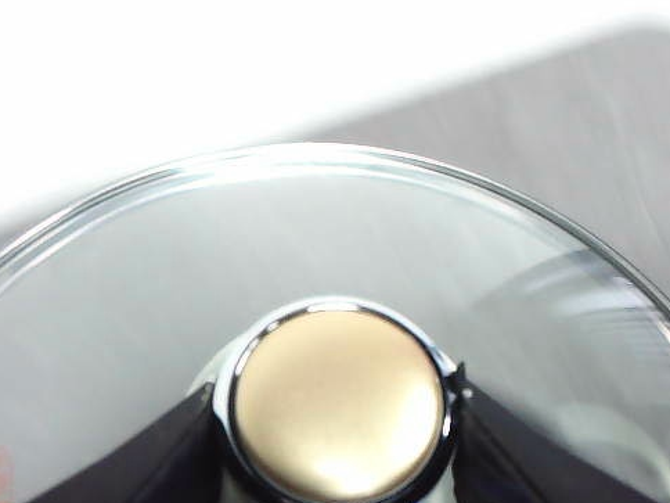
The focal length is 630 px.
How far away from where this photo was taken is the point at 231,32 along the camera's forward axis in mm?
656

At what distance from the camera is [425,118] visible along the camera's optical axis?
2.563 feet

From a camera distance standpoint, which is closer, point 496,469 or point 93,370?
point 496,469

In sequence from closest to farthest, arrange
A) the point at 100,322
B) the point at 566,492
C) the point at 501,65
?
1. the point at 566,492
2. the point at 100,322
3. the point at 501,65

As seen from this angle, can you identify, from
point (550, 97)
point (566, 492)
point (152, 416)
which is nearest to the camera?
point (566, 492)

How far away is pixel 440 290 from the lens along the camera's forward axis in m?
0.547

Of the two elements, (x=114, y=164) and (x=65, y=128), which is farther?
(x=114, y=164)

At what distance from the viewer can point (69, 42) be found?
584 millimetres

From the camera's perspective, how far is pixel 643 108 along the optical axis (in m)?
0.779

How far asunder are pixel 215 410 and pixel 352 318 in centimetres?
3.0

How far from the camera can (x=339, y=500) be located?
9.1 centimetres

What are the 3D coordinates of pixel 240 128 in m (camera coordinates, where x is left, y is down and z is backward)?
(0.110, -0.143, -0.732)

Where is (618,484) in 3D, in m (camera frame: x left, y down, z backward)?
(-0.039, 0.032, -0.086)

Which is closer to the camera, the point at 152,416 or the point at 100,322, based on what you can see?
the point at 152,416

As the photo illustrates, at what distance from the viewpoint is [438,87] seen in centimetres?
83.1

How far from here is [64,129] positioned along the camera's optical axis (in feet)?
2.070

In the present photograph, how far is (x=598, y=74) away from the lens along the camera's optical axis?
33.09 inches

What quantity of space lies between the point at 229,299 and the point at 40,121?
26.2cm

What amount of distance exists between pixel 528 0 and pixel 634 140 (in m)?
0.246

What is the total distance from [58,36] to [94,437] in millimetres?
358

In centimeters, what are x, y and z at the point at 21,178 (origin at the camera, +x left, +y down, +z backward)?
(31.6, -7.4, -63.9)

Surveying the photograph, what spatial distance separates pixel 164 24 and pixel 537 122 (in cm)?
44.1
